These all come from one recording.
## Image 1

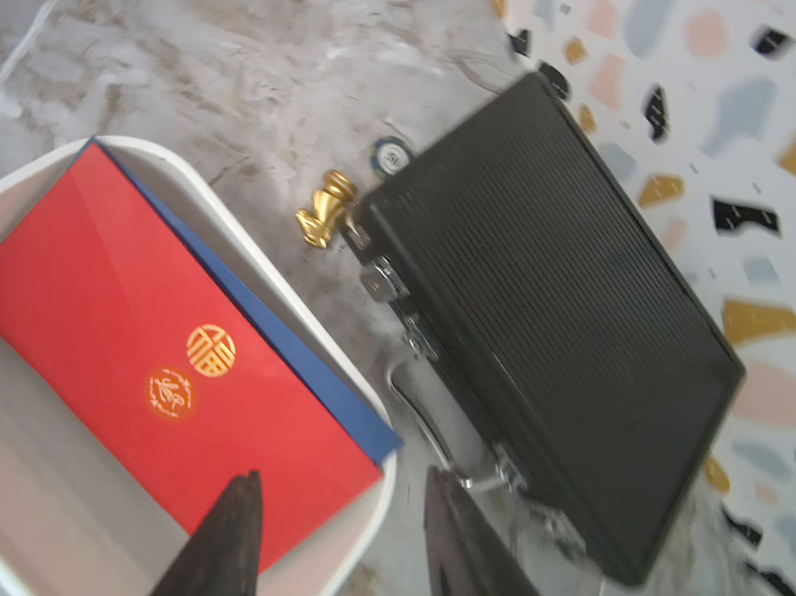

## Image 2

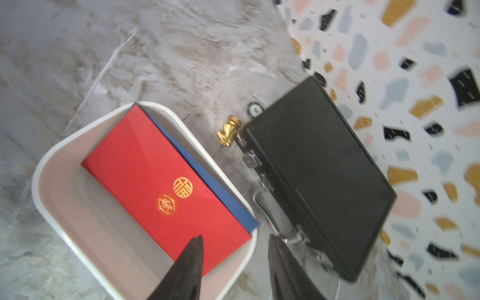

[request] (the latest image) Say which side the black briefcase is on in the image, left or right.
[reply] Right
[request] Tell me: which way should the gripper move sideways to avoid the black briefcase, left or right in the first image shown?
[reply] Left
